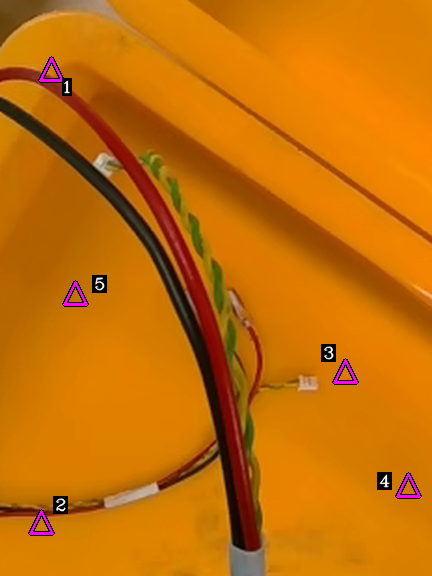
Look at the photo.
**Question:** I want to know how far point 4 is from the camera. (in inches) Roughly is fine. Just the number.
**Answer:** 12

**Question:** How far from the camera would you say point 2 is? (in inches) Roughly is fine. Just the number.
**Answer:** 12

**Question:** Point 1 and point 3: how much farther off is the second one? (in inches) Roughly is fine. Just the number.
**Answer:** 3

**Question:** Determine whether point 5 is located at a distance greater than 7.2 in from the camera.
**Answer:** yes

